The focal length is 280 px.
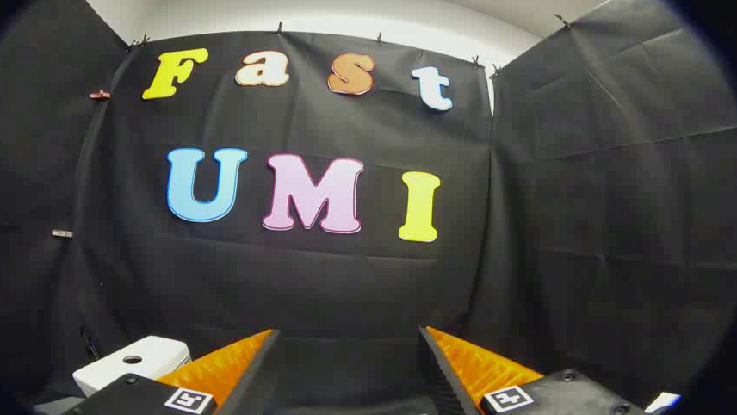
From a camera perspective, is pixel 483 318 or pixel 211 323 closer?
pixel 211 323

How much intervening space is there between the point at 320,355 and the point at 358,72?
1.39 metres

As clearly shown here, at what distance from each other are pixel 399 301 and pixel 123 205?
3.970 feet

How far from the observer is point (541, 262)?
0.87m

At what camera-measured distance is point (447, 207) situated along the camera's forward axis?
115.0cm

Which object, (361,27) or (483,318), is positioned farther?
(361,27)

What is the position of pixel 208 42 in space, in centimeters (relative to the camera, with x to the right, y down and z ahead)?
(-77.8, -96.3, 100.5)

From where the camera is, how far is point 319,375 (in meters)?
0.93

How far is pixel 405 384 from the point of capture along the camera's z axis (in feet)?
3.35

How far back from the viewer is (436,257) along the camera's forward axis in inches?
43.74

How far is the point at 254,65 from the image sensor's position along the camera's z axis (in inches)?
41.21

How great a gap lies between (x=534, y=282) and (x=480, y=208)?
45.2 centimetres

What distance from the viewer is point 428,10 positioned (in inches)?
55.97

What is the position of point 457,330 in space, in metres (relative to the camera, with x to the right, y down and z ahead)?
(0.407, 0.625, 1.111)

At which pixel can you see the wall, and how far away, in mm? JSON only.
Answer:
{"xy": [330, 283], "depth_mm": 987}

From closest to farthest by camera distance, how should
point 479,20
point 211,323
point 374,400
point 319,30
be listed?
point 211,323 < point 374,400 < point 319,30 < point 479,20

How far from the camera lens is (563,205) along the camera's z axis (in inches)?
33.19

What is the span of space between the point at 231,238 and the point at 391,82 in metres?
1.03
